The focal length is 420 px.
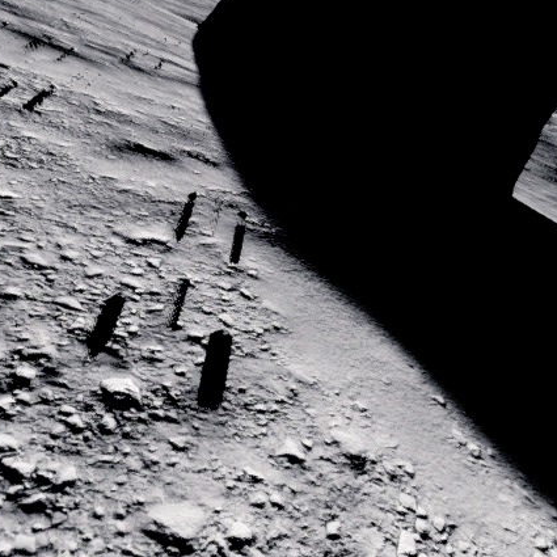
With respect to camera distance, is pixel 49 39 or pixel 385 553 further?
pixel 49 39

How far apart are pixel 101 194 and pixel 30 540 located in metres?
1.52

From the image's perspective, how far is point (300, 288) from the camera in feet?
6.06

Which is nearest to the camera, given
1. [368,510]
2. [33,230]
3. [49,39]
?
[368,510]

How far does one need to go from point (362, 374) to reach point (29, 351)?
39.3 inches

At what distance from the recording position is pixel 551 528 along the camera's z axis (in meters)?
1.14

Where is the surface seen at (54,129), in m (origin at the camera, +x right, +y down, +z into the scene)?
(-1.27, -0.85, 2.42)

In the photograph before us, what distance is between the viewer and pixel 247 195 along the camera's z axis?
2597 mm

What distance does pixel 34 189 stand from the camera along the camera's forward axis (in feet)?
5.88

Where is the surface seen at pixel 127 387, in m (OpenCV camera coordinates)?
(-0.38, 0.27, 1.08)

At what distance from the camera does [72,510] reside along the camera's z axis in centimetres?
80

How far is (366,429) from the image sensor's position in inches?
48.7

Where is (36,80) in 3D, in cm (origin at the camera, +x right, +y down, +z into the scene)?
(-175, -144, 307)

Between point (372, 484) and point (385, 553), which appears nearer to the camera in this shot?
point (385, 553)

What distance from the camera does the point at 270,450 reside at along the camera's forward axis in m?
1.06

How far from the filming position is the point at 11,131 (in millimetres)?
2187

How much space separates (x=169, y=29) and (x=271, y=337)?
11.4m

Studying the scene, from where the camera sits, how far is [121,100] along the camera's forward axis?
11.2 ft

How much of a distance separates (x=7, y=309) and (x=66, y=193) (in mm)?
844

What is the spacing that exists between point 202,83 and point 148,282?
4.80 metres

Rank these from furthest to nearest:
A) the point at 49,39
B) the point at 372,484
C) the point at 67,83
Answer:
the point at 49,39 → the point at 67,83 → the point at 372,484

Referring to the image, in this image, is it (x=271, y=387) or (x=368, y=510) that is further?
(x=271, y=387)

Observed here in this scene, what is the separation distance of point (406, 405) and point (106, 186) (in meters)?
1.65
